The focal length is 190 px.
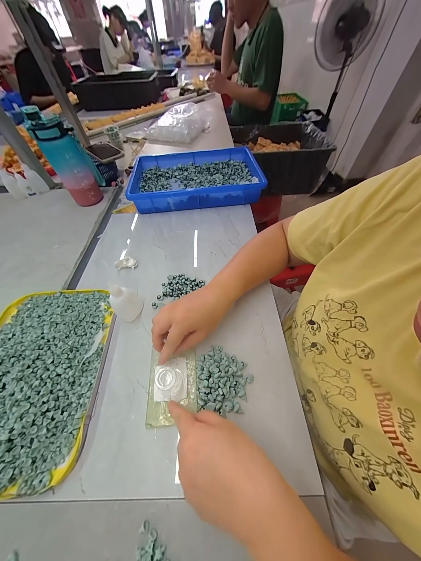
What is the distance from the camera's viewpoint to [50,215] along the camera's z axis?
0.53 metres

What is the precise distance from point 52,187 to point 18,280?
0.42 m

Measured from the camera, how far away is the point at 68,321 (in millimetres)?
310

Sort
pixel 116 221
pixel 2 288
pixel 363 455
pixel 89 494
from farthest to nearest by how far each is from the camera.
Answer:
1. pixel 116 221
2. pixel 2 288
3. pixel 89 494
4. pixel 363 455

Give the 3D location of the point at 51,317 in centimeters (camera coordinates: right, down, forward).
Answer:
(-26.5, 6.1, 31.0)

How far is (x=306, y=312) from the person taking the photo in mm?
289

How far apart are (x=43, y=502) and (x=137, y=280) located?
310mm

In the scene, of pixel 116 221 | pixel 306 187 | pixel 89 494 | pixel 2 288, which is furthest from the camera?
pixel 306 187

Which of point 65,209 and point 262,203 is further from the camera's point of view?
point 262,203

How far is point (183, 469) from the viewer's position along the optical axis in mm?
163

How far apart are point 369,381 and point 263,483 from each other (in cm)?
15.2

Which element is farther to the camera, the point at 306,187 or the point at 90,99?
the point at 90,99

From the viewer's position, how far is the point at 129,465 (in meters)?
0.23

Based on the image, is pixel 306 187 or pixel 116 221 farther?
pixel 306 187

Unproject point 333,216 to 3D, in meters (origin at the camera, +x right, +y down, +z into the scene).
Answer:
(0.172, -0.090, 0.260)

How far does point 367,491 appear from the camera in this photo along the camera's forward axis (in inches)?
7.29

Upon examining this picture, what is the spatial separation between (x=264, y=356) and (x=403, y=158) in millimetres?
2414

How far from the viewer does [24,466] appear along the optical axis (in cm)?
21.9

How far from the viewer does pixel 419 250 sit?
0.574 feet

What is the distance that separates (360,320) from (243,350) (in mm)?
162

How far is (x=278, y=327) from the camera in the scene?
0.32m

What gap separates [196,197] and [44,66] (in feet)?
2.16

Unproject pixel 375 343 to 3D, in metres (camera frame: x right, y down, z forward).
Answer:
(0.177, 0.067, 0.199)
